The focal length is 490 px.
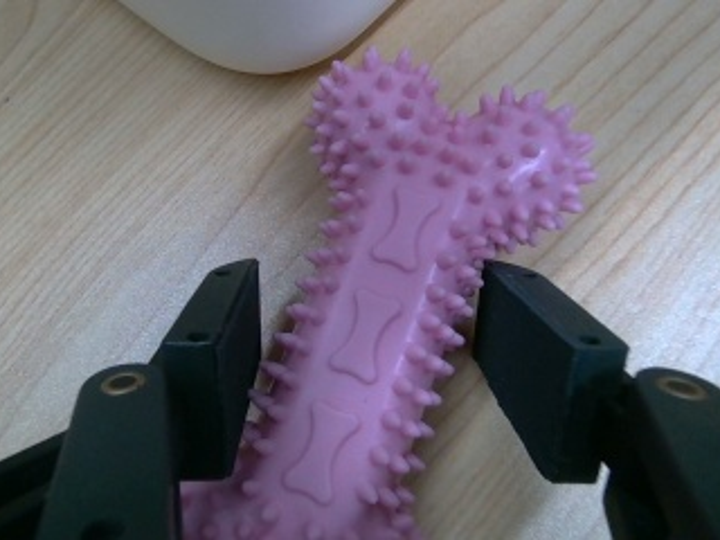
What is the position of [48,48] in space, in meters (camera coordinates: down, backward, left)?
(-0.064, -0.133, 0.090)

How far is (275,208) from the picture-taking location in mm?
121

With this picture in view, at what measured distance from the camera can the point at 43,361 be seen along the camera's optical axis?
11.2cm

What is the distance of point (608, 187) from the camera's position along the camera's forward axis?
0.395 ft

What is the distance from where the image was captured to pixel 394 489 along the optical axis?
0.071 metres

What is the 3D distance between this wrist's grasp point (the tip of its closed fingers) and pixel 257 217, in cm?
3.4

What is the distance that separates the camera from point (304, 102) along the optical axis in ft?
0.420

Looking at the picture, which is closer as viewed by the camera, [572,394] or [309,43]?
[572,394]

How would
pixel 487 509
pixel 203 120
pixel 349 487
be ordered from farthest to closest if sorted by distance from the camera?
pixel 203 120 > pixel 487 509 > pixel 349 487

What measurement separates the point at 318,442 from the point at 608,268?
8.2 centimetres

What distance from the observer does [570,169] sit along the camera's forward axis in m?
0.083

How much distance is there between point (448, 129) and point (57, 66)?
117 millimetres

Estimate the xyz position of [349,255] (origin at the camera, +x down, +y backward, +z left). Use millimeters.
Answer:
(-2, -78, 2)

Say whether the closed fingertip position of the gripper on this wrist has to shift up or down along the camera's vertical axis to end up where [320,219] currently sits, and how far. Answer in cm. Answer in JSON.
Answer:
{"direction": "up", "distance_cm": 2.0}

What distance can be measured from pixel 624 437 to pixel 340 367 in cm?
3.9

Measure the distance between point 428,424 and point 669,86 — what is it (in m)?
0.102

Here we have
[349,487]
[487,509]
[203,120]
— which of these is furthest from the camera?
[203,120]

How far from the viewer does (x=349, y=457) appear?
69 millimetres

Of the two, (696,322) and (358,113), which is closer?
(358,113)

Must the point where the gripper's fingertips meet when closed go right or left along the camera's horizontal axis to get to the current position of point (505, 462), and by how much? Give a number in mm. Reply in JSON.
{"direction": "right", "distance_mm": 30}

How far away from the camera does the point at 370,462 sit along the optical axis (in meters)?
0.069

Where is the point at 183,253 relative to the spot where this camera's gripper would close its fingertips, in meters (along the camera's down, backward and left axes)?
(-0.012, -0.004, 0.044)

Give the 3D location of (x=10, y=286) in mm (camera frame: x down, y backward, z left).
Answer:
(4, -116, 88)

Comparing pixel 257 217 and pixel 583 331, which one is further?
pixel 257 217

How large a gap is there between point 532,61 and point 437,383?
0.086 metres

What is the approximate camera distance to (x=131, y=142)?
125mm
